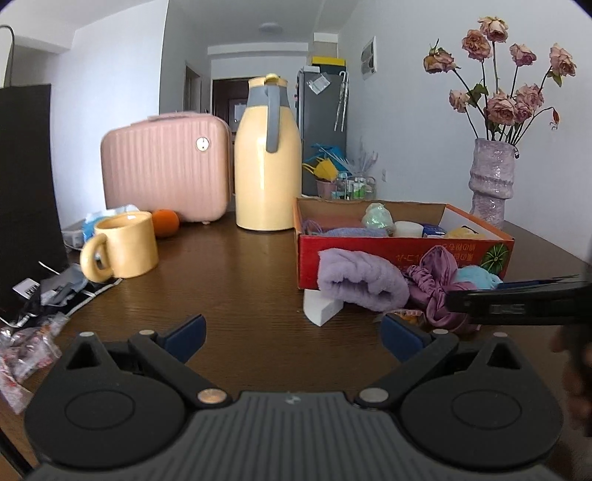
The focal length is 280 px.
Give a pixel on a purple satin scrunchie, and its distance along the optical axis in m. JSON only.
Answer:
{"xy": [437, 289], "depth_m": 0.258}

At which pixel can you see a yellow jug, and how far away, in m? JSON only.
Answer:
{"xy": [268, 162], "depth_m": 0.496}

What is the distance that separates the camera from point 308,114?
2.862 meters

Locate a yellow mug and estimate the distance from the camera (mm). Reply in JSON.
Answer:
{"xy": [124, 245], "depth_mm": 332}

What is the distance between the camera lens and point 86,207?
252.1 cm

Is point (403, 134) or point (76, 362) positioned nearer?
point (76, 362)

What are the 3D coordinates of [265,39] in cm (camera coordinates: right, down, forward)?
(-46.1, -327.7, 341.1)

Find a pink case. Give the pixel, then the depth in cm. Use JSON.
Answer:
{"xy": [167, 170], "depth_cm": 52.1}

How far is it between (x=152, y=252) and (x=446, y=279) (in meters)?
0.397

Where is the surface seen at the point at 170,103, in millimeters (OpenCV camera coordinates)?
(-1369, -1588, 2513)

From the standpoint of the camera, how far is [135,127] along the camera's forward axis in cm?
47.9

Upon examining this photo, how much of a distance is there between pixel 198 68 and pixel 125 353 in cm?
444.7

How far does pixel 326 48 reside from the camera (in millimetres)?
3031

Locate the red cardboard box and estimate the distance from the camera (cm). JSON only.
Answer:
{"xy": [309, 262], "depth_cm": 31.7}

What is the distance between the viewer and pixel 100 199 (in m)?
2.506

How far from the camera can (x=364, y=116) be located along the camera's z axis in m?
2.298

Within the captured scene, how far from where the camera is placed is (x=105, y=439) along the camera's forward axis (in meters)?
0.036

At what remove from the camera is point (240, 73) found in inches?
158.11

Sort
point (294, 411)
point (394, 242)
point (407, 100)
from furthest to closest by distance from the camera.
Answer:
point (407, 100)
point (394, 242)
point (294, 411)

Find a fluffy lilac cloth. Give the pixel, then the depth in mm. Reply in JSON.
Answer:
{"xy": [361, 283], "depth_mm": 277}

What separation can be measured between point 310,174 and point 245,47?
2.696 metres

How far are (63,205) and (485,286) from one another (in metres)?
3.807

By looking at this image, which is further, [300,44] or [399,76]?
[300,44]
